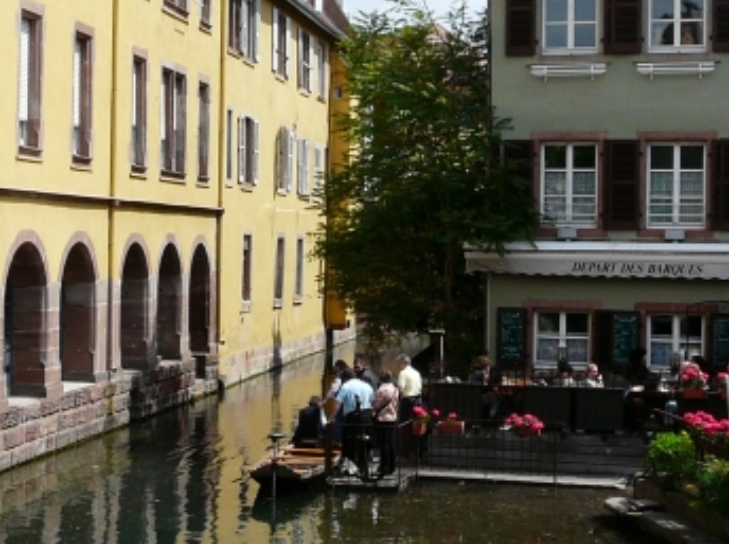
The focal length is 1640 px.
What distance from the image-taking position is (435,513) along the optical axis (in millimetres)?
20808

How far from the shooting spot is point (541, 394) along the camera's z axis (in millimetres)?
24790

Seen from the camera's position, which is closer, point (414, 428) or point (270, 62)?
point (414, 428)

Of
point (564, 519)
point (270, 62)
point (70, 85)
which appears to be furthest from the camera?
point (270, 62)

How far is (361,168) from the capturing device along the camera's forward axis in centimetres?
3246

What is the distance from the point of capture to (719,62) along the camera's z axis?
94.5ft

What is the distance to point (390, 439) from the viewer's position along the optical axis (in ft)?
74.2

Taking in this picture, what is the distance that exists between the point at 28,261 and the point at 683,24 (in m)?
12.1

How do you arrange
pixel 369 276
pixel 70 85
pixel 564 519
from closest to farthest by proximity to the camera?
pixel 564 519, pixel 70 85, pixel 369 276

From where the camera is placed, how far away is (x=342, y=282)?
3353 centimetres

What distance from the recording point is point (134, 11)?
3072 cm

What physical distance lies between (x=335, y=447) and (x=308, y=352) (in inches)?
1063

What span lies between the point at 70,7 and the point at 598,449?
37.0 feet

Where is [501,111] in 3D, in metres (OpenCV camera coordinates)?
(2.43, -2.87, 29.51)

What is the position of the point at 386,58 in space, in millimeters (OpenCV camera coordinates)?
(444, -4292, 32978)

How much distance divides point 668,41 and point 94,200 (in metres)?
10.4

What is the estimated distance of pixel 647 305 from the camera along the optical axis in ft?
95.3

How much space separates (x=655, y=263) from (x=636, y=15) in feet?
14.2

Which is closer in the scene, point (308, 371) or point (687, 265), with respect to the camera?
point (687, 265)

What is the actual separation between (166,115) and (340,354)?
20796mm

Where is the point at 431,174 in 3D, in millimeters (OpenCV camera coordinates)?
(1226, -1803, 30506)

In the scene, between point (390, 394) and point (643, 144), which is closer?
point (390, 394)

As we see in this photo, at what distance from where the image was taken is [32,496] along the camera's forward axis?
70.3ft
